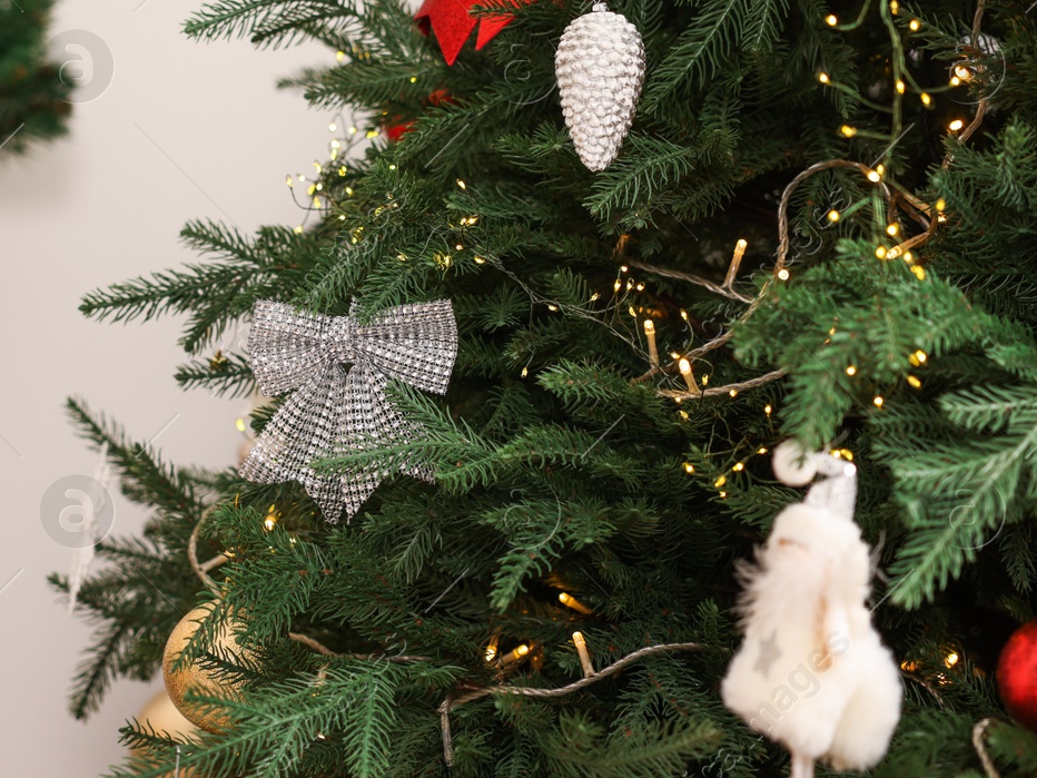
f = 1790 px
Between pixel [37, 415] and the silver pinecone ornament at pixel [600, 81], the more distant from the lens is pixel [37, 415].
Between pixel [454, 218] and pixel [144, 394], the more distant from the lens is pixel [144, 394].
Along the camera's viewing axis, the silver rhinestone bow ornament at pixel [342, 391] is 1.23 metres out.
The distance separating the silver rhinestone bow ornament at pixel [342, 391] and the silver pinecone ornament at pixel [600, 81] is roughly 0.29 metres.
